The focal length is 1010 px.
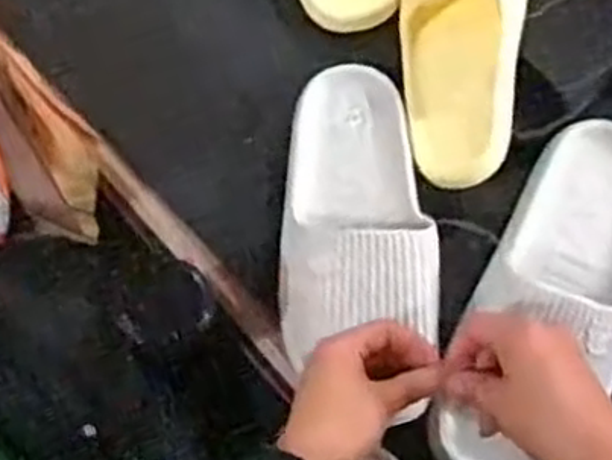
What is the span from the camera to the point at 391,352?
2.106 ft

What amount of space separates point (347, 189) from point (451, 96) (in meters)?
0.108

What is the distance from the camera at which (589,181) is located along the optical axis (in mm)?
757

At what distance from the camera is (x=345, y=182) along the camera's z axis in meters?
0.751

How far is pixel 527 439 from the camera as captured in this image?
59.1 cm

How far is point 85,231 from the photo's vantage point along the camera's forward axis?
0.803 m

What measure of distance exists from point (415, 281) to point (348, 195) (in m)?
0.089

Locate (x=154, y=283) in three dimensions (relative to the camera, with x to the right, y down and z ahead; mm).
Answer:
(-120, 43, 798)

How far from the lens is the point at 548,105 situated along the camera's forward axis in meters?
0.780

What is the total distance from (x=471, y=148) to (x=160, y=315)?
0.275 metres

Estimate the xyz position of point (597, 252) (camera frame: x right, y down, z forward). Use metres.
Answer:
(0.216, 0.017, 0.747)

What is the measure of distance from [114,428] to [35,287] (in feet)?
0.428

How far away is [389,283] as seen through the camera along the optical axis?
699 mm

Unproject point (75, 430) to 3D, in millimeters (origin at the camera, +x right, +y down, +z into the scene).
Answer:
(-184, 160, 798)

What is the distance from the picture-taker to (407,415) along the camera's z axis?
0.710 meters

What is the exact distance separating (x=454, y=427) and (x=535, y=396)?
11.8 cm

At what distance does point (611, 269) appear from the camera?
74.4 centimetres

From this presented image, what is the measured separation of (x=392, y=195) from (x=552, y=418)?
0.231 meters
